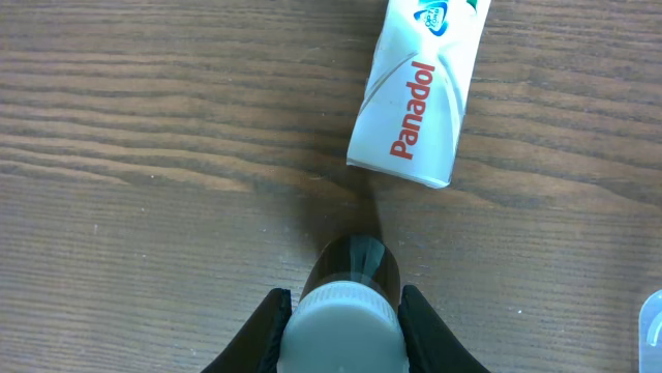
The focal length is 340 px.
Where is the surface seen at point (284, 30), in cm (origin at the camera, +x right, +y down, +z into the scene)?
(-3.0, -9.5, 20.2)

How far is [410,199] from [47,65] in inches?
9.53

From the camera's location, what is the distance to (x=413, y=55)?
0.533 ft

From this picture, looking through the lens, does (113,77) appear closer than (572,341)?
No

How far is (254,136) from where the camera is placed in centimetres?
19.6

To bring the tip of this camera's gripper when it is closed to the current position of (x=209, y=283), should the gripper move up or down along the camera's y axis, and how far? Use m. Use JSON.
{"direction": "down", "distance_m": 0.020}

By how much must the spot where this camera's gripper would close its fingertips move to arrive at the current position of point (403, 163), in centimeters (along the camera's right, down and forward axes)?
(3.4, -4.5, 6.4)

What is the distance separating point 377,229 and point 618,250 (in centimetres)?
12.6

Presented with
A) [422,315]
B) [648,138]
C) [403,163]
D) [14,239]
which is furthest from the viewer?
[14,239]

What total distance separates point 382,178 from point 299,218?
51 mm

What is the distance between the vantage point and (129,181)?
19.9 cm

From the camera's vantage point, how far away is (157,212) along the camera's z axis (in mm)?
196

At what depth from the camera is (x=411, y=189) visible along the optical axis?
0.19 metres

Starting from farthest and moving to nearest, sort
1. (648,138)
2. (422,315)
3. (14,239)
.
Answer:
(14,239), (648,138), (422,315)

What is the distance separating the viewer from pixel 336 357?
0.07 metres

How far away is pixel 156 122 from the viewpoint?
7.96 inches

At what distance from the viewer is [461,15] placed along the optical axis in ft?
0.54

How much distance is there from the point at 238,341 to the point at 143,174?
169 millimetres

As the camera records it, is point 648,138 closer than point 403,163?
No

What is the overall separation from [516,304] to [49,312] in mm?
263

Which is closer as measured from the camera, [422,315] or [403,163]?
[422,315]

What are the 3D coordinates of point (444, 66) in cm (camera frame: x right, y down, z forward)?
(5.3, -5.8, 16.2)

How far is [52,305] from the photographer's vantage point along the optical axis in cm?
19.4

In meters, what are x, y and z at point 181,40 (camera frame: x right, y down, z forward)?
(-0.094, -0.091, 0.207)

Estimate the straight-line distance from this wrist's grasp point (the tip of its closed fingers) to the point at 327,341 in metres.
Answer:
0.02

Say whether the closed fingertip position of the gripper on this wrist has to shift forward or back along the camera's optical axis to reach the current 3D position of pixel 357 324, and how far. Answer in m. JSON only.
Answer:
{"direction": "back", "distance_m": 0.022}

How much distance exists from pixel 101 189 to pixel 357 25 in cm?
18.2
